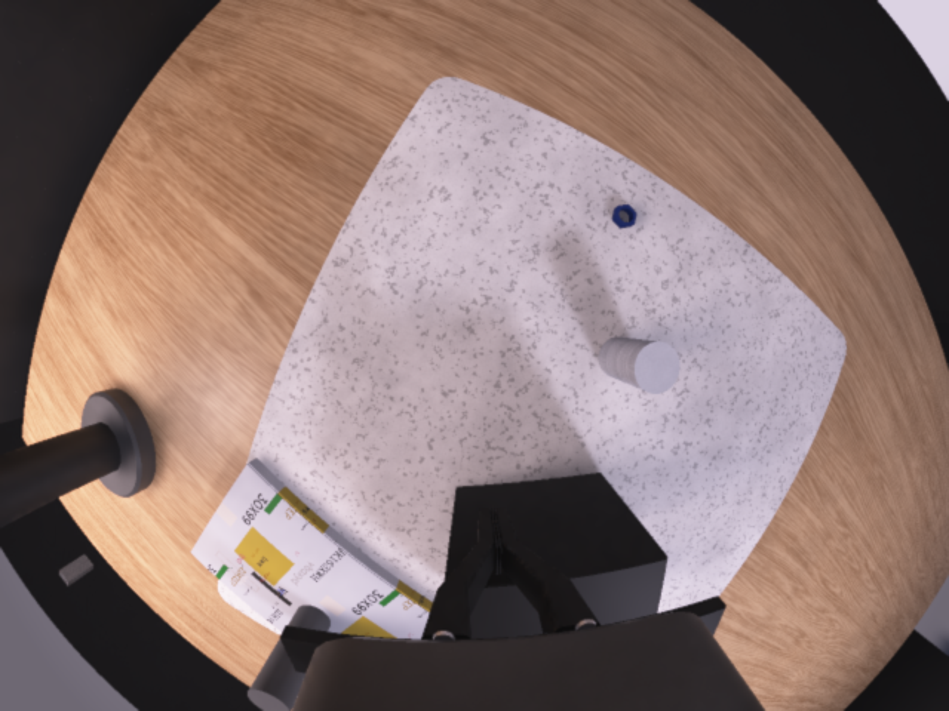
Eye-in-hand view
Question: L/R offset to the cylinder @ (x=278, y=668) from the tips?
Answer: left by 0.125 m

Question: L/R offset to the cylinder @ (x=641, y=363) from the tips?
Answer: right by 0.067 m

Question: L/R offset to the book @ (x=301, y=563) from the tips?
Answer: left by 0.123 m

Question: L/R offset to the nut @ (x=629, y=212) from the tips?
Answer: right by 0.086 m

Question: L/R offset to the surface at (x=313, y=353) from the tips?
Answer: left by 0.101 m

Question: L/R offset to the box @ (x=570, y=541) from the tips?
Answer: right by 0.033 m

